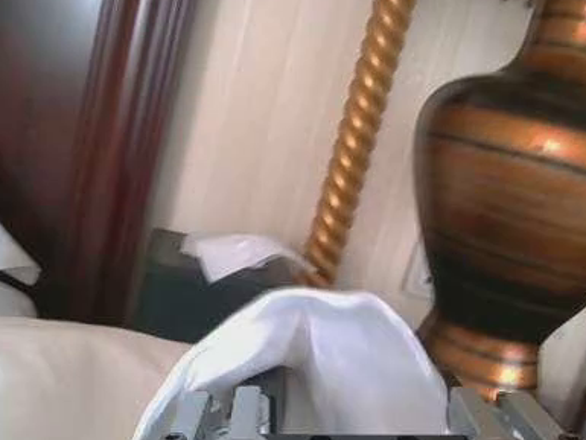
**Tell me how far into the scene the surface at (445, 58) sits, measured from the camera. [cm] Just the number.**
86.2

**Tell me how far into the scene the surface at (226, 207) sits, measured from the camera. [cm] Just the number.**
92.8

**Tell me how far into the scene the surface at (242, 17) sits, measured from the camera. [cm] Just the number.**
88.3

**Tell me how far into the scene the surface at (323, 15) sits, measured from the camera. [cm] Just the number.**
87.6

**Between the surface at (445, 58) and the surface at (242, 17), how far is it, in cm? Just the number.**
29.9

